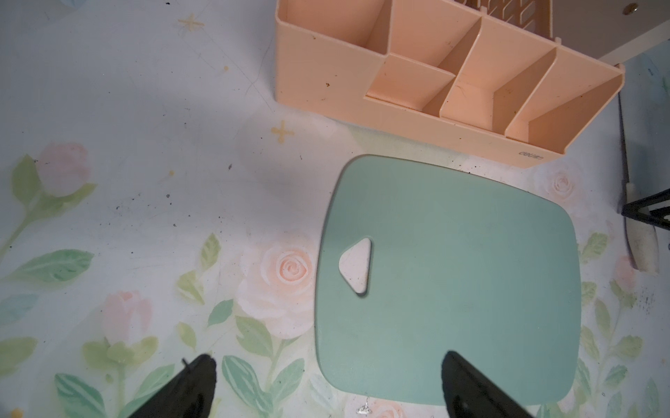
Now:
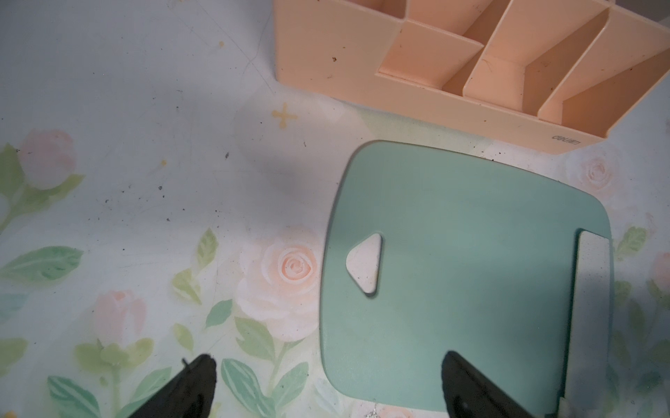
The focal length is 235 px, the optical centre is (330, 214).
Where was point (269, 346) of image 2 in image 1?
[267, 343]
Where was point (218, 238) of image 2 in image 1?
[220, 242]
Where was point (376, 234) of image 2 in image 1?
[366, 239]
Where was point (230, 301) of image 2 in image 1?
[231, 301]
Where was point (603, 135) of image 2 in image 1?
[561, 152]
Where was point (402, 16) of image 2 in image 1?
[385, 52]
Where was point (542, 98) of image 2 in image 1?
[508, 119]
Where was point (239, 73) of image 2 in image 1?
[243, 94]
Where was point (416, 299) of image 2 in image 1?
[403, 298]
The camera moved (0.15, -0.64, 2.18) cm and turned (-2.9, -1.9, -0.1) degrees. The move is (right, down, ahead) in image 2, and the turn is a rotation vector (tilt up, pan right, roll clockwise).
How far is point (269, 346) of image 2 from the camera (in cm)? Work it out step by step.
Match in image 1: (267, 343)
Lens distortion: small, but non-square pixels can throw off triangulation
Estimated depth ≈ 21.1 cm
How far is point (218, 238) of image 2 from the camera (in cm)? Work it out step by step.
Match in image 1: (220, 242)
Lens distortion: small
With the camera's turn undone = (220, 242) rotated by (2.9, 1.9, 0.1) degrees = (230, 229)
Disparity in x = 230 - 218 = 12 px
Pixels from centre = 230 - 330 = -100 px
Depth = (focal length · move right - pixels from centre · move ahead) / disparity = (235 · 0.15 - (-100) · 2.18) / 12 = (35.25 - (-218)) / 12 = 253.25 / 12 = 21.1 cm
